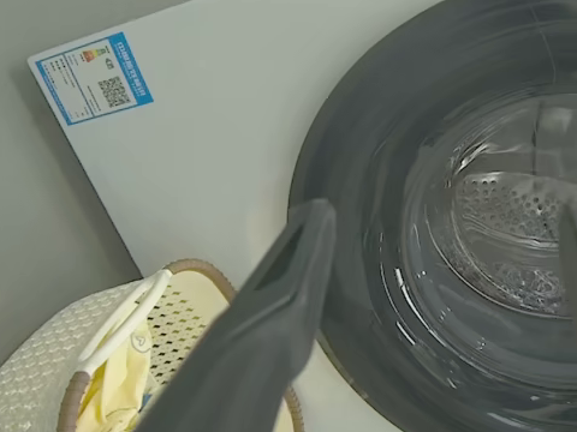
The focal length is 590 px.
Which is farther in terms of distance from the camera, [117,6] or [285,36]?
[117,6]

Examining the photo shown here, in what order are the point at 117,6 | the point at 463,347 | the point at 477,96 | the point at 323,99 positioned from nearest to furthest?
1. the point at 477,96
2. the point at 323,99
3. the point at 463,347
4. the point at 117,6

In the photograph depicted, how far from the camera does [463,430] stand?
0.57m

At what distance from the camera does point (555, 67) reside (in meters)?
0.40

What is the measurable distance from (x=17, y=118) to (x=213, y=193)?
0.637 ft

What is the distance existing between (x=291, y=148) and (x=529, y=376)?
1.032 feet

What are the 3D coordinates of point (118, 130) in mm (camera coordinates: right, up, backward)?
(-153, 81, -595)

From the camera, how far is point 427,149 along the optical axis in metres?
0.48

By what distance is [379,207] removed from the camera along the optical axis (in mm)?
509

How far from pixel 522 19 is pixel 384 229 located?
221 mm

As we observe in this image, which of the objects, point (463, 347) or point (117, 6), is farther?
point (117, 6)

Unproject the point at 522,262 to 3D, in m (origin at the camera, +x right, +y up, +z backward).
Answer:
(0.224, -0.049, -0.549)

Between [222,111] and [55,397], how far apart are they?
245mm

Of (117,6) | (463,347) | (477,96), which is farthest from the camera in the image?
(117,6)

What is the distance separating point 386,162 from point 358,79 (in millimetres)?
77

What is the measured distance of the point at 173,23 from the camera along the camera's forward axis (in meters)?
0.52

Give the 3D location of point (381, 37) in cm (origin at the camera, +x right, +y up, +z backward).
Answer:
(7.1, 14.0, -45.3)

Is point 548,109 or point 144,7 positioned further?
point 144,7

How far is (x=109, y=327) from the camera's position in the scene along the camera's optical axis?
507 millimetres

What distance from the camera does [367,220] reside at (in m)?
0.51

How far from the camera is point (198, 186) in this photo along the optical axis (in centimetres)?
59.1

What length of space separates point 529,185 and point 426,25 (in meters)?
0.19

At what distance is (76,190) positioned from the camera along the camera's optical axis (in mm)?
660
